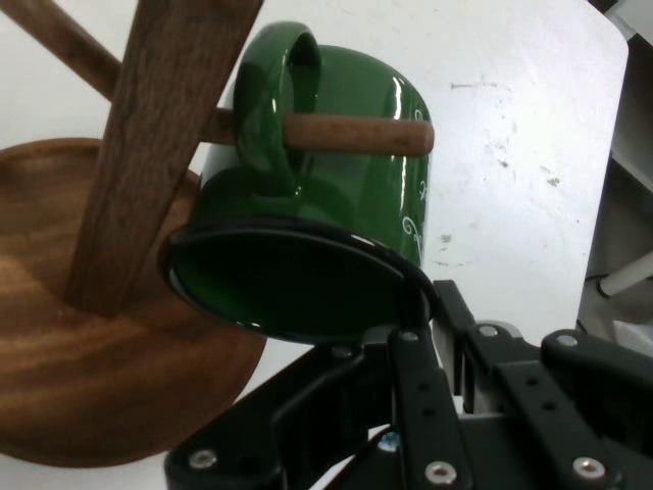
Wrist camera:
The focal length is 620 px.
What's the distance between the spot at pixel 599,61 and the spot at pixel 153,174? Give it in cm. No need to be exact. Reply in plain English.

A string stretched from the spot at pixel 599,61 to the spot at pixel 153,174 would measure 53 cm.

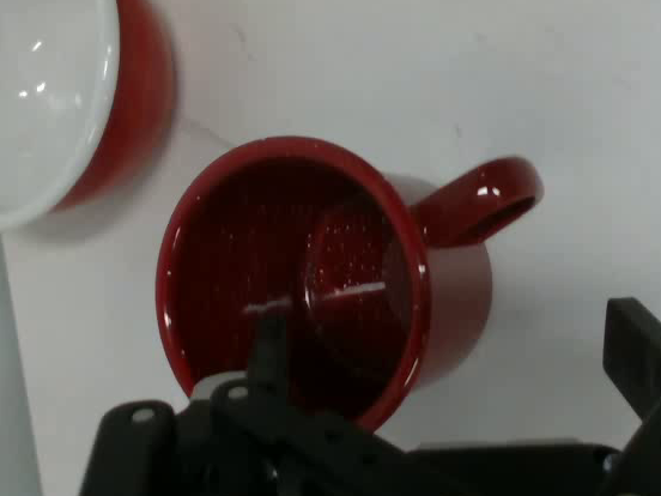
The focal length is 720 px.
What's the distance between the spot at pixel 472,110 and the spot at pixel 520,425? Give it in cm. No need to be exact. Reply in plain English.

A string stretched from the spot at pixel 472,110 to the spot at pixel 520,425 would measure 12 cm.

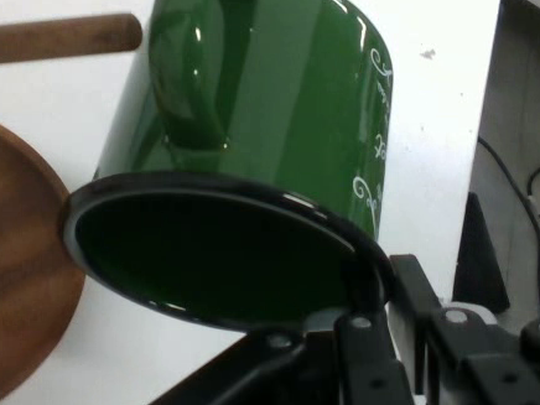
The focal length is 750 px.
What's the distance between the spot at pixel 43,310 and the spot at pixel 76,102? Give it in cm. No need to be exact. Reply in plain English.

A string stretched from the spot at pixel 43,310 to the spot at pixel 76,102 would measure 11 cm.

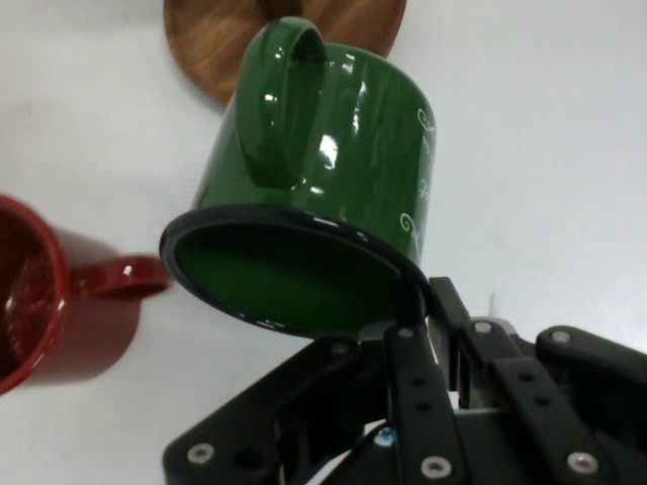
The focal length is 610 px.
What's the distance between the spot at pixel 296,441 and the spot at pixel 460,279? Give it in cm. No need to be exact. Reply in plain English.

A string stretched from the spot at pixel 296,441 to the spot at pixel 460,279 would measure 22 cm.

